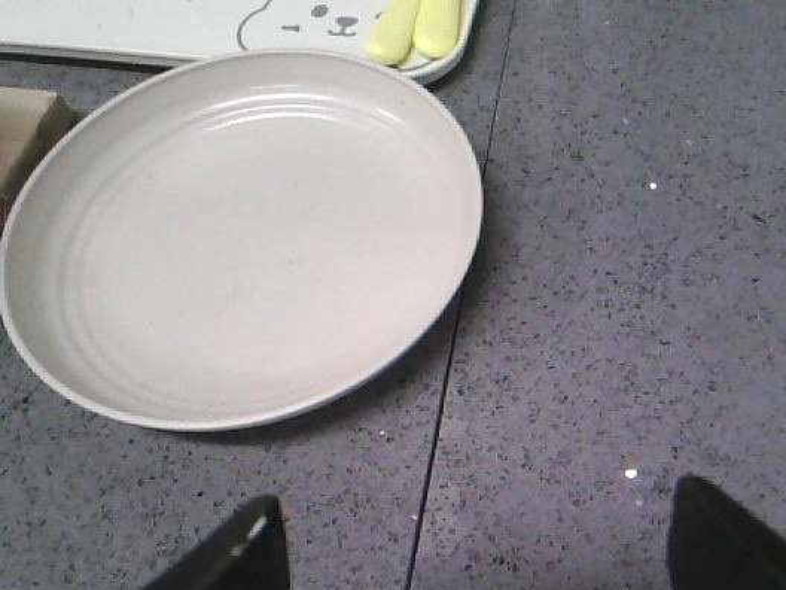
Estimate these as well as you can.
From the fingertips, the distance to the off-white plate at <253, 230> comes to 9.9 in.
